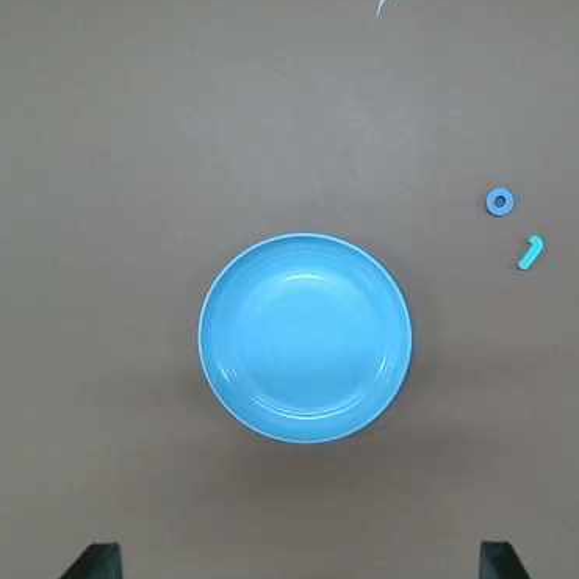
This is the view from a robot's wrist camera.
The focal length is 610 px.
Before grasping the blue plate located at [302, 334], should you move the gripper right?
no

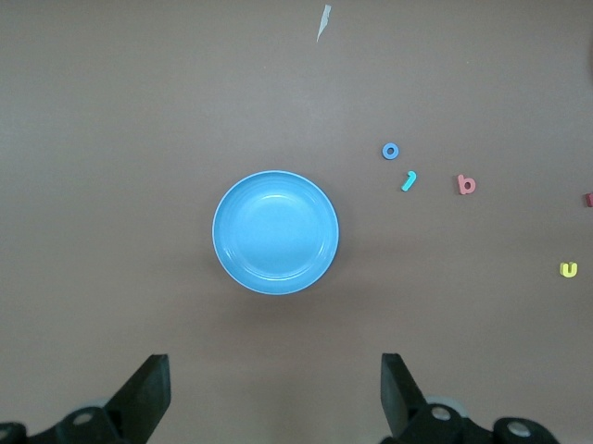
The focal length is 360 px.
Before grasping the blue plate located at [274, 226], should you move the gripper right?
no

